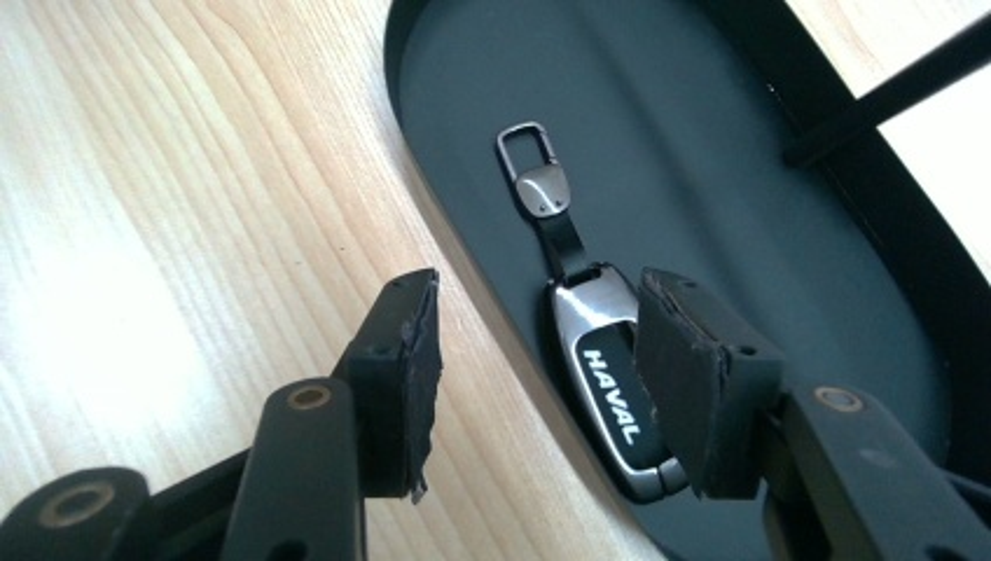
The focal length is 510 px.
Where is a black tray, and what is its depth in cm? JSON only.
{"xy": [671, 89], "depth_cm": 22.0}
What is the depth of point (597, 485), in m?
0.20
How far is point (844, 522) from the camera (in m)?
0.05
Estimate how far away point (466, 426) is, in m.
0.20
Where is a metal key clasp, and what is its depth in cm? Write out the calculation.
Pixel: (541, 188)
Edge pixels: (513, 179), (556, 161)
Span in pixels = √((556 − 513)² + (179 − 161)²) = 47 px
True span ≈ 2.0 cm
Distance = focal length × true span / span in pixels = 510 × 2.0 / 47 = 21.7 cm
